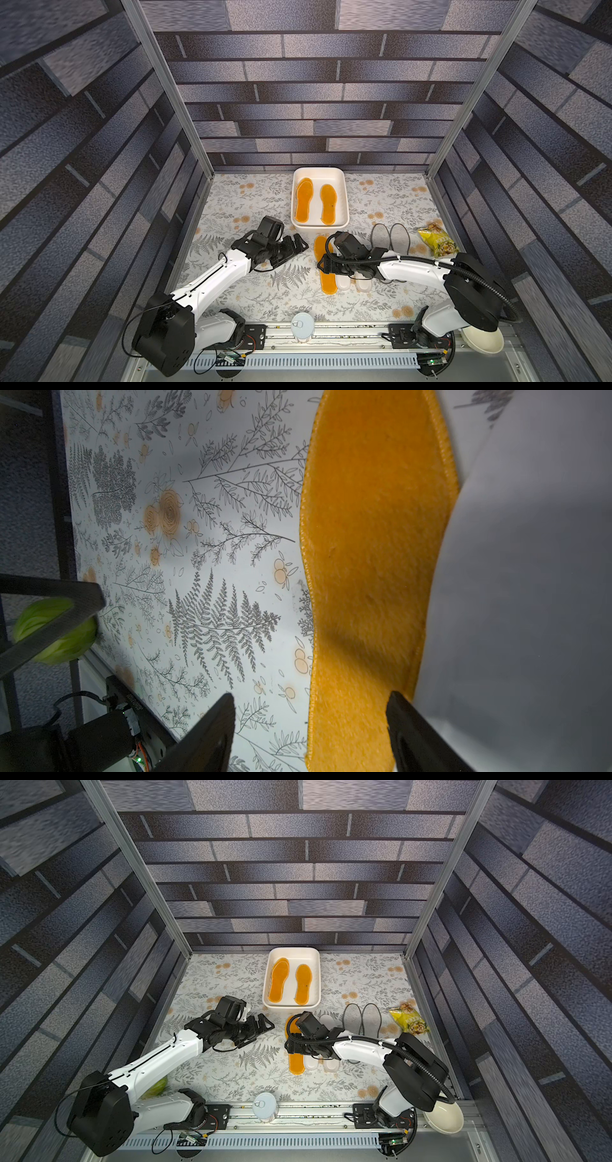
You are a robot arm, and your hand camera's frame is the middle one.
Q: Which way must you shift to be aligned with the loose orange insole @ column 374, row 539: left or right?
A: Right, as far as I can tell.
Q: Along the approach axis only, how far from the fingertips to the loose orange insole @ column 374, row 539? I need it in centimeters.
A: Looks like 4.5 centimeters.
